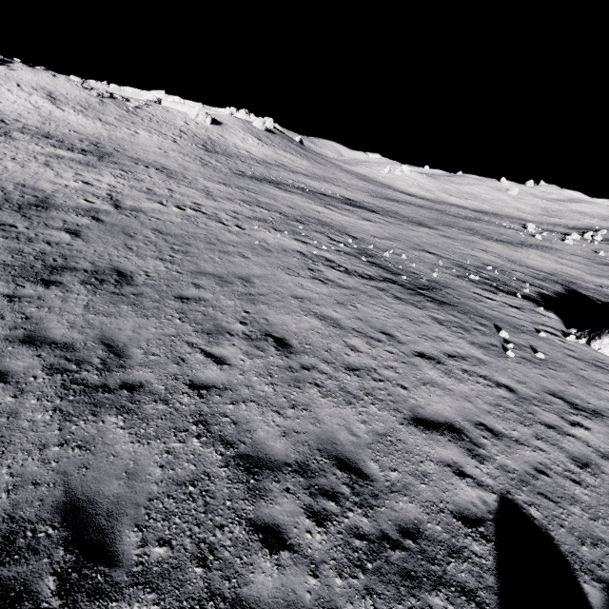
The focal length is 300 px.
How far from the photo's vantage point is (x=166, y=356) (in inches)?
288

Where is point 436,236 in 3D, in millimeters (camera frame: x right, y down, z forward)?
(13424, -6930, 31016)

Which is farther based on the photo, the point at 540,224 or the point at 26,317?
the point at 540,224

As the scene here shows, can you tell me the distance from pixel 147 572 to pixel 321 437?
3.45 meters

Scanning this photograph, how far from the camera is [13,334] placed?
6785mm

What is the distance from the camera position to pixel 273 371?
773cm

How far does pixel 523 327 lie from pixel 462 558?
1258 cm

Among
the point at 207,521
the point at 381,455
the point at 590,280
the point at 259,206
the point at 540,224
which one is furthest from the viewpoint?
the point at 540,224

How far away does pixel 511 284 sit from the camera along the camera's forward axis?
838 inches

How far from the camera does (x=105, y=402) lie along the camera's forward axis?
5785mm

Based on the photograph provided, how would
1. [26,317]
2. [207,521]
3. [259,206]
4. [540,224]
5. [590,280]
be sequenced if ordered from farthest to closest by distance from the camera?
[540,224], [590,280], [259,206], [26,317], [207,521]

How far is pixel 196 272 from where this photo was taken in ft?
38.4

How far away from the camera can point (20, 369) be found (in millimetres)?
5984

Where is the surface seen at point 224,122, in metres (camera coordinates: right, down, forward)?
(-16.77, -38.00, 63.50)

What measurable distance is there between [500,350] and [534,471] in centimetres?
568

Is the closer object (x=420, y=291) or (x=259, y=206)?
(x=420, y=291)

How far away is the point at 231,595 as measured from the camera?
3.77 metres

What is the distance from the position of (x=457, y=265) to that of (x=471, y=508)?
1983 cm

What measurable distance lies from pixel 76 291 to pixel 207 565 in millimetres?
8160

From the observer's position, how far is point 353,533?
4.79 metres

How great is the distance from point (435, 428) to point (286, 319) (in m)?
5.33

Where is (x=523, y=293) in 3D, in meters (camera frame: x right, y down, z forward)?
(14.32, -0.71, 19.88)

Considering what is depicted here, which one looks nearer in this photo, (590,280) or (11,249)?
(11,249)
